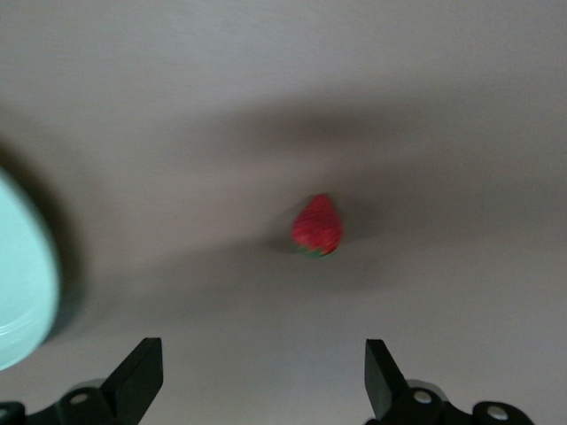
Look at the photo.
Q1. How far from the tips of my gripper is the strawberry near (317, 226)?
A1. The separation between the fingertips and the strawberry near (317, 226) measures 3.1 inches.

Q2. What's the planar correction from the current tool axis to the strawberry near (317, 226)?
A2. To line the gripper up with the strawberry near (317, 226) in its own frame, it should move 1.2 inches right and 2.0 inches up.

